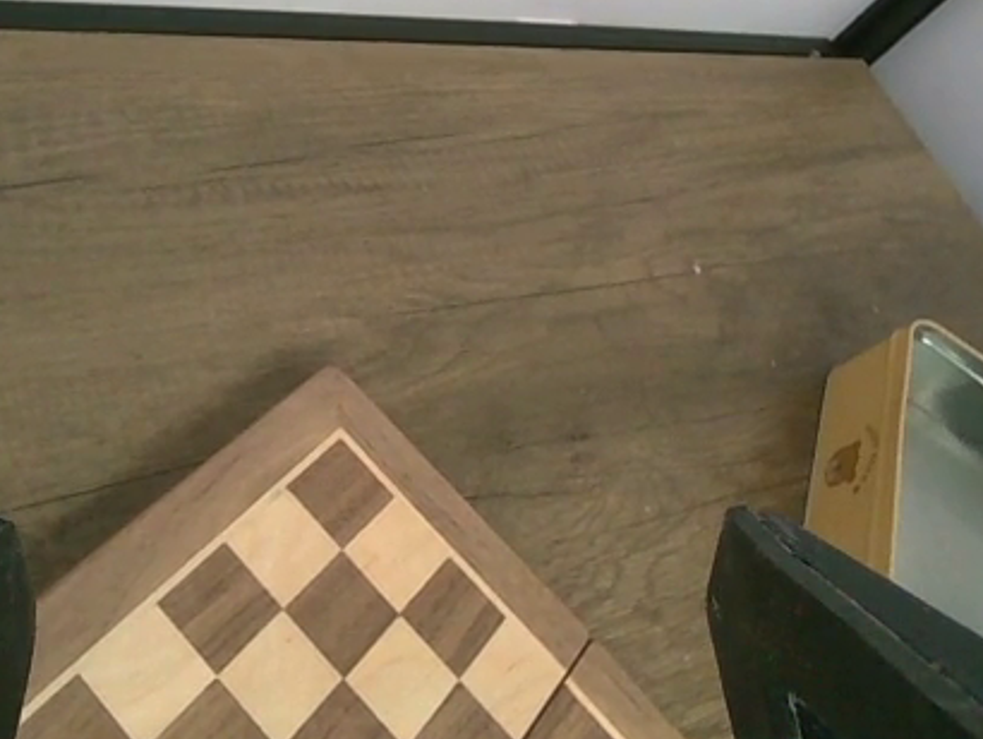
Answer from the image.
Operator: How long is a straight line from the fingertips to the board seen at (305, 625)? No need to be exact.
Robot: 24 centimetres
